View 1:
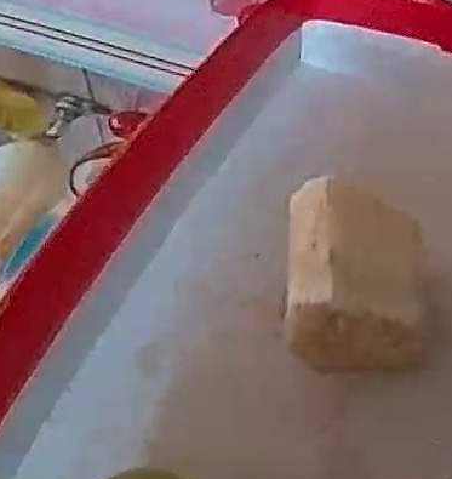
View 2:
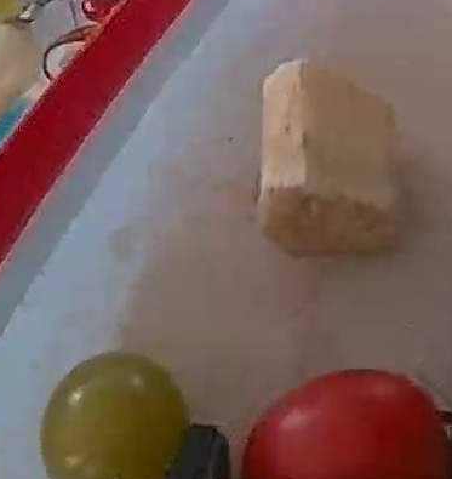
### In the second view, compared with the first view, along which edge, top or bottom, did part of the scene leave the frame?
Top

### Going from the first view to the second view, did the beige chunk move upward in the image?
Yes

